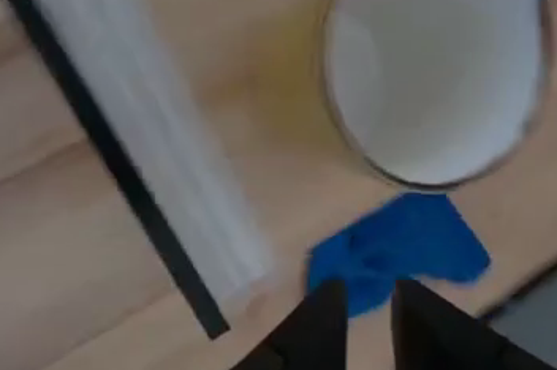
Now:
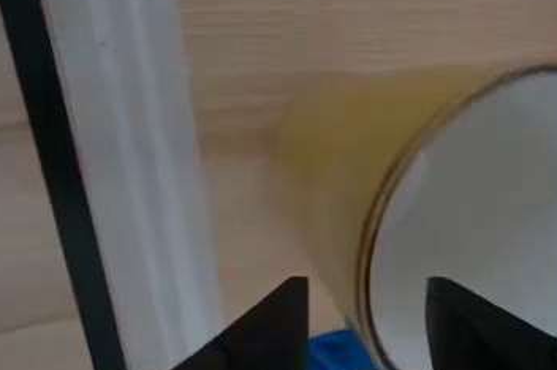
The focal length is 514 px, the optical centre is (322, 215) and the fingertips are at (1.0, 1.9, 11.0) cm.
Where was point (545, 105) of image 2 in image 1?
out of view
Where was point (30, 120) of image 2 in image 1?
[89, 135]
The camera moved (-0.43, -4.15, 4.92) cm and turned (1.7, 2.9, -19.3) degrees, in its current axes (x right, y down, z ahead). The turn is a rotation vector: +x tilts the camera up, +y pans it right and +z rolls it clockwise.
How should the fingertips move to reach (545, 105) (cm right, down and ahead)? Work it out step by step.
Match in image 1: out of view, so can't triangulate
Estimated depth ~ 11.8 cm
Right of the camera = (x - centre x) * depth / focal length = (545 - 322) * 11.8 / 514 = 5.1 cm
Down from the camera = (y - centre y) * depth / focal length = (105 - 215) * 11.8 / 514 = -2.5 cm
Offset = (right, down, depth) - fingertips = (5.1, -2.5, 11.8) - (1.0, 1.9, 11.0) = (4.1, -4.4, 0.8) cm
Is that point where the fingertips would close? no
